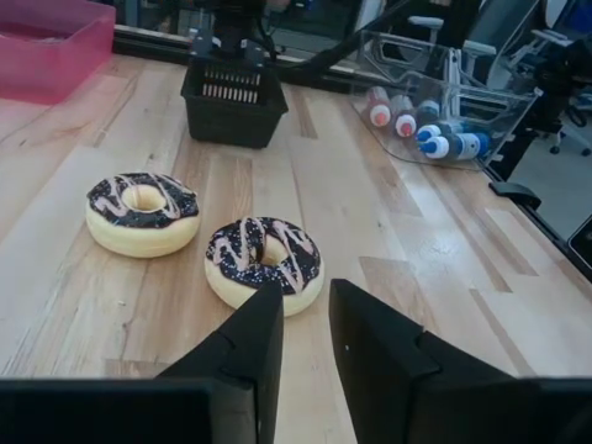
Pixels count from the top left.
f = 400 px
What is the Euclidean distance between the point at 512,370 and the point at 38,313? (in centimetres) 30.5 centimetres.
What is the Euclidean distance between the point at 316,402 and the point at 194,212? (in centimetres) 15.5 centimetres.
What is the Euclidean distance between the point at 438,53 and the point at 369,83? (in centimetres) 15.9 centimetres.
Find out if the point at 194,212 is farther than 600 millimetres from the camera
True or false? False.
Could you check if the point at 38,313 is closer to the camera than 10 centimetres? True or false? False.
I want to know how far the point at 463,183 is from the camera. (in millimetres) 510 millimetres.
